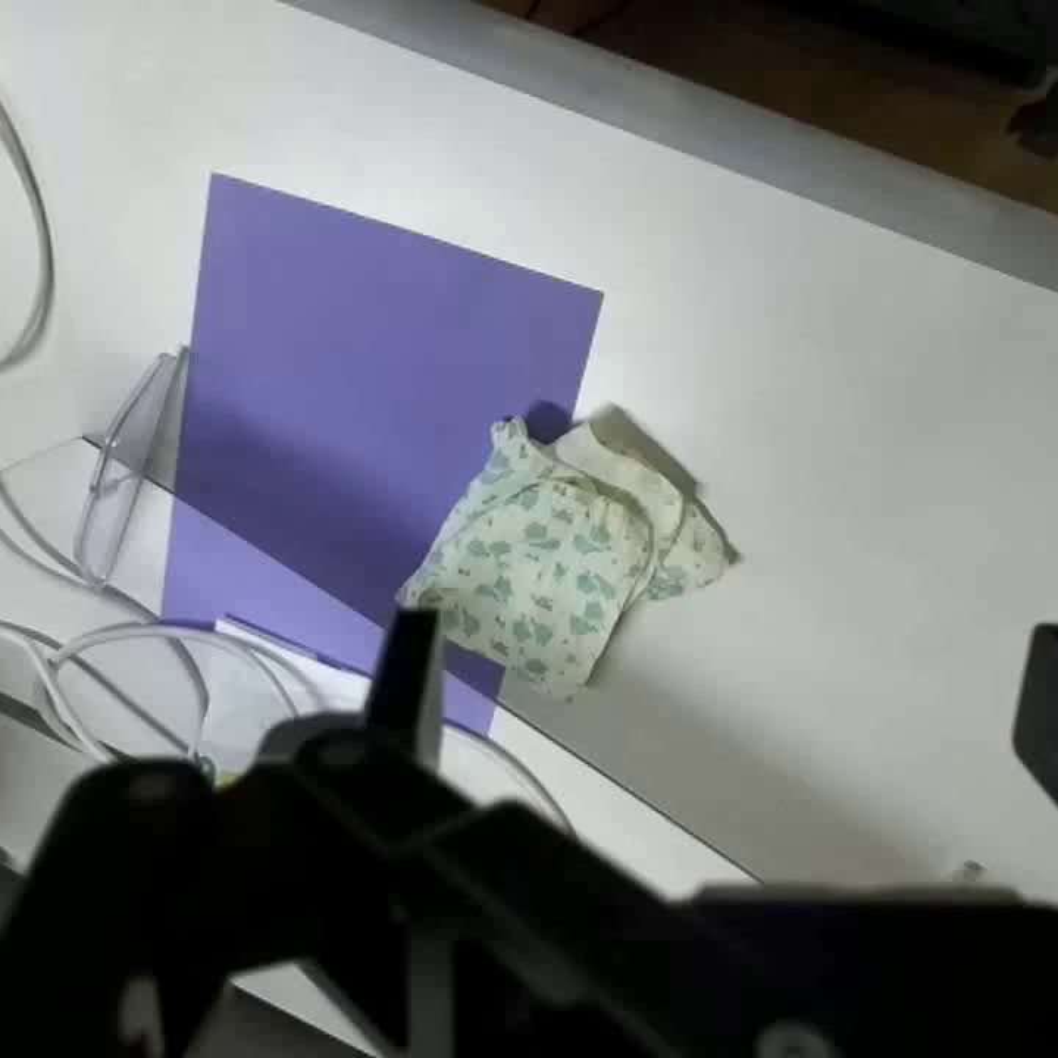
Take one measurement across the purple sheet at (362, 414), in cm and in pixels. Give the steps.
Real span ≈ 29.4 cm
Opposite edges: (304, 643), (409, 231)
Span in the image = √((409 − 304)² + (643 − 231)²) = 425 px
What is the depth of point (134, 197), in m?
0.689
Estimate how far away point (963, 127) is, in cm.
131.5
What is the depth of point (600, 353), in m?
0.642
